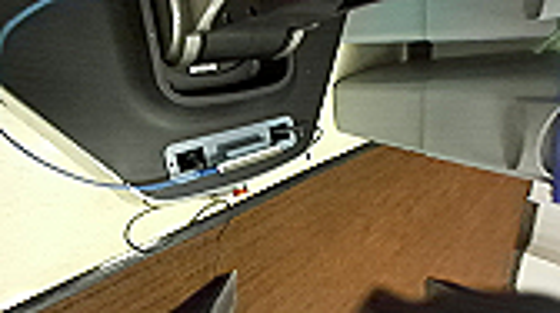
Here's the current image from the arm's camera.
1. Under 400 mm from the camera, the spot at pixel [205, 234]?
No
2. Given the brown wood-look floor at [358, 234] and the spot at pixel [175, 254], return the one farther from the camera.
The brown wood-look floor at [358, 234]
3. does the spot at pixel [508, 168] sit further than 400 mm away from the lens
Yes
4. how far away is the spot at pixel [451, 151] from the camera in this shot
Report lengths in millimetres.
~814 mm
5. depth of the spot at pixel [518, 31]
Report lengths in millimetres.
~607 mm
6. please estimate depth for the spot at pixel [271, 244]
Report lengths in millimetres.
~1039 mm
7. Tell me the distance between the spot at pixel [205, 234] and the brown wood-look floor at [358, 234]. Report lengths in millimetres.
~757 mm
